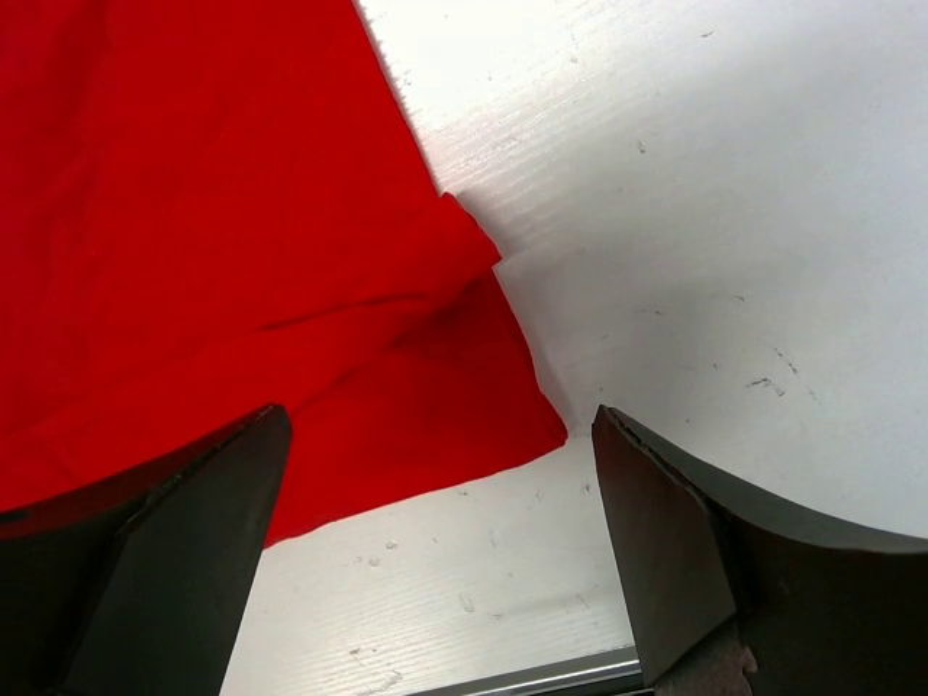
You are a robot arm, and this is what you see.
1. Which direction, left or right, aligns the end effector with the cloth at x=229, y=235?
Left.
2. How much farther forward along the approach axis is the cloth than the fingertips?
88 millimeters.
